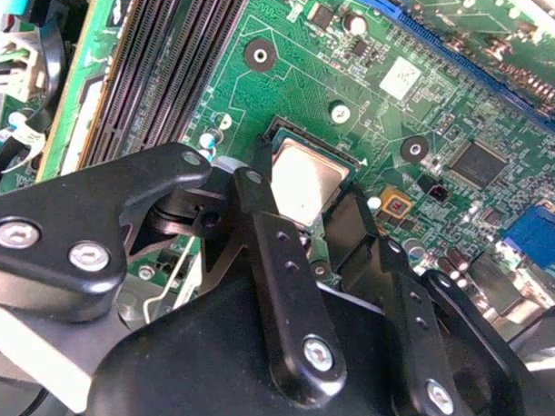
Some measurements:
Q1. How far back from the lens is the spot at (19,38)? Give it in millimetres. A rough figure will do. Number only.
A1. 108

Q2. What's the camera's distance to the spot at (15,159)? Give it in millimetres. A rough figure will do. Number only.
A2. 144

Q3. From the camera, how far is the spot at (405,197)? Give it in millimetres. A rough figure will do. Number only.
A3. 158

Q4. farther from camera: the spot at (206,80) or the spot at (393,339)?
A4. spot at (206,80)

